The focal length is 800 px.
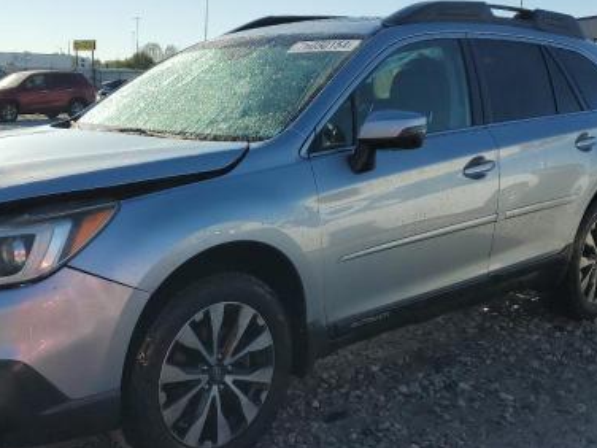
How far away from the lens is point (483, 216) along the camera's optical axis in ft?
13.6

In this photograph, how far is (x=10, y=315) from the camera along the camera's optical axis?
97.1 inches

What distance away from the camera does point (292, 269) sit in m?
3.26

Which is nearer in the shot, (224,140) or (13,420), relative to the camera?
(13,420)

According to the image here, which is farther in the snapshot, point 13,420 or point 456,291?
point 456,291

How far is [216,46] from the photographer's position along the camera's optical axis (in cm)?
438

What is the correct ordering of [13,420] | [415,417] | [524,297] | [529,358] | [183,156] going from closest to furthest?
[13,420], [183,156], [415,417], [529,358], [524,297]

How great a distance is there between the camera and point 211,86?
396cm

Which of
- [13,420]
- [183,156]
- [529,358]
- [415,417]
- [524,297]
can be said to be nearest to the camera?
[13,420]

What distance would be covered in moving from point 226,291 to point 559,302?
2841 millimetres

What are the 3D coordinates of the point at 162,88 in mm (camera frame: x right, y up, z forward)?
(-721, 720, 4262)

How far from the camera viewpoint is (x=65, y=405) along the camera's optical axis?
260cm

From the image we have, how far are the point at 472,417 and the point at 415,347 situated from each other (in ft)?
3.04

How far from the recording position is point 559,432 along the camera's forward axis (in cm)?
367

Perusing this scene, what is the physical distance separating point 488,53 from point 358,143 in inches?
52.6

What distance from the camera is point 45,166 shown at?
2.90 m

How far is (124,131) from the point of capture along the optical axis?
3.80 meters

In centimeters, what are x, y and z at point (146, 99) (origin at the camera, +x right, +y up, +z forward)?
(-80, 65, 420)

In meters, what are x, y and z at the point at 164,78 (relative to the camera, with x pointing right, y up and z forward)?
(-0.73, 0.79, 4.39)

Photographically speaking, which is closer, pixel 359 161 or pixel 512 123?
pixel 359 161

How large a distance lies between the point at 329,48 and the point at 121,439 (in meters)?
1.99

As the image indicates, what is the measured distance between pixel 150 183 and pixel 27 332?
70cm

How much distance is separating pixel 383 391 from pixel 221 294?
1.38 metres
